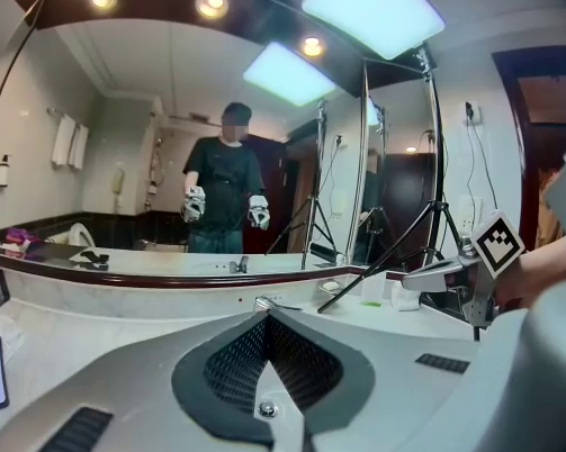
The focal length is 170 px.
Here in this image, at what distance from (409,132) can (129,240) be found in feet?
7.78

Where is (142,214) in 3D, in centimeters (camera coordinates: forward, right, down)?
(151.3, -153.8, -13.0)

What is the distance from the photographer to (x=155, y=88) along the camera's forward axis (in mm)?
1108

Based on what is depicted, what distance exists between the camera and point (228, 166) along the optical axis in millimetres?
1011

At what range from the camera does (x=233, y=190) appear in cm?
104.7

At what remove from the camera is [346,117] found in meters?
1.06

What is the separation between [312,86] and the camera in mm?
754

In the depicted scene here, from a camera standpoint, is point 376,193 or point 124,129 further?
point 124,129

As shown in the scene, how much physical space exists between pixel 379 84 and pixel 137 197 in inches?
86.93

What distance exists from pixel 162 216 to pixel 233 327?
2.20 m

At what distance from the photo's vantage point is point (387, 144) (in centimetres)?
87.5

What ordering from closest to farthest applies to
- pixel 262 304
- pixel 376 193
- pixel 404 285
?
pixel 404 285
pixel 262 304
pixel 376 193

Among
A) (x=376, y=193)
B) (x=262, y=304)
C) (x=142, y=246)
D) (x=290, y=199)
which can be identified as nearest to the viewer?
(x=262, y=304)

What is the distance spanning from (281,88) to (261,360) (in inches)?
42.88

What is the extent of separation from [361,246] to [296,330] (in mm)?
1025

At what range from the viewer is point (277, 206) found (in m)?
2.25

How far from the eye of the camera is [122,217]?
3.976 ft

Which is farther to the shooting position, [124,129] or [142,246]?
[142,246]

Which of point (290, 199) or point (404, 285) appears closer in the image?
point (404, 285)

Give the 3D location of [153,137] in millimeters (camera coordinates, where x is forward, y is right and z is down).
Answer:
(1455, -1418, -997)

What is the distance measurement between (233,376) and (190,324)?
41.6 centimetres

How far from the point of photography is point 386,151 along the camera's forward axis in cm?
88.1

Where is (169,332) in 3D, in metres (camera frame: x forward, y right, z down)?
(0.323, -0.272, 0.264)
